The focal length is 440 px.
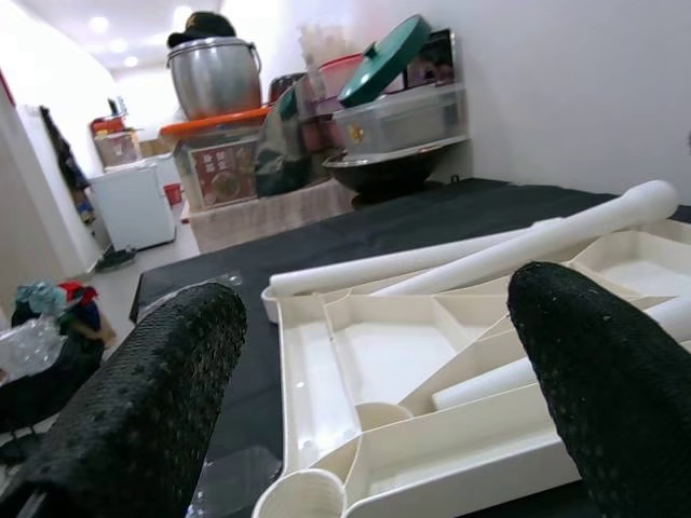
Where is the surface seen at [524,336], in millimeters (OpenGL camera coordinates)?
(38, -16, -95)

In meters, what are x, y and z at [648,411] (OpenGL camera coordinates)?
(0.043, -0.022, -0.062)

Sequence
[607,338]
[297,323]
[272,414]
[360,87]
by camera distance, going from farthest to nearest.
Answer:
1. [360,87]
2. [297,323]
3. [272,414]
4. [607,338]

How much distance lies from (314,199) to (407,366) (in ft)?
3.719

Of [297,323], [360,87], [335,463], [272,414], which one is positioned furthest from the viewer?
[360,87]

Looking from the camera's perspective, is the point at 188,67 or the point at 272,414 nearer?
the point at 272,414

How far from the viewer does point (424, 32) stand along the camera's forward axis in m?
1.072

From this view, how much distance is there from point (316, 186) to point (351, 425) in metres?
1.233

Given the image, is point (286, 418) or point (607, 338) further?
point (286, 418)

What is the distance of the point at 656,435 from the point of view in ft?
0.200

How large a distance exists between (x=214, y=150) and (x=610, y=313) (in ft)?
4.687

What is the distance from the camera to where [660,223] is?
50.3 cm

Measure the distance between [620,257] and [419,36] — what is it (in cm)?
80.0

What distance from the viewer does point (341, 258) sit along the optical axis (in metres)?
0.718

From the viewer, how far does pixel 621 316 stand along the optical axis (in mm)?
72

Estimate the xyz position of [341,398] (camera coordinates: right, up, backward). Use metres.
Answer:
(-0.005, -0.109, -0.345)

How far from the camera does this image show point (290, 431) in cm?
30.1

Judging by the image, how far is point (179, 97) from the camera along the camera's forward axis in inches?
55.84

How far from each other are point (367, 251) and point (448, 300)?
28.7 cm

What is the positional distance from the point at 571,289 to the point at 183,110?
156.1 cm

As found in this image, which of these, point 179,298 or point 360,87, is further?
point 360,87

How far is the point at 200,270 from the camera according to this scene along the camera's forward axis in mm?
808

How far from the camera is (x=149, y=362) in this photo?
6.6cm
